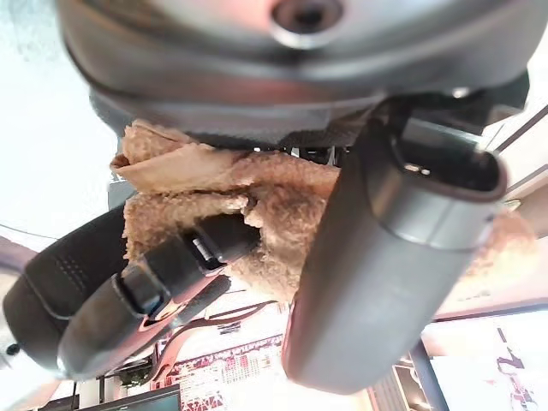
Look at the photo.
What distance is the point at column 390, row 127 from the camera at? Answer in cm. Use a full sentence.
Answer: From the viewpoint of this photo, the point at column 390, row 127 is 5.6 centimetres away.
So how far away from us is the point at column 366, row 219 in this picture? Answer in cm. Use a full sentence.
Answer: Measured from the camera, the point at column 366, row 219 is 5.9 centimetres away.
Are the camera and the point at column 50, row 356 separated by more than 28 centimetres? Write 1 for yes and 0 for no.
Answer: 0
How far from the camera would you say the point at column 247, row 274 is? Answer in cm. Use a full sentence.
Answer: The camera sees the point at column 247, row 274 at a depth of 12.0 centimetres.
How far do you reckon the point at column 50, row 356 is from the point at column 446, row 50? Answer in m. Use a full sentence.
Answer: Going straight from the point at column 50, row 356 to the point at column 446, row 50 covers 0.213 metres.
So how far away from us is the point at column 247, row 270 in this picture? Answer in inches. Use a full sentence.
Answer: The camera is separated from the point at column 247, row 270 by 4.7 inches.
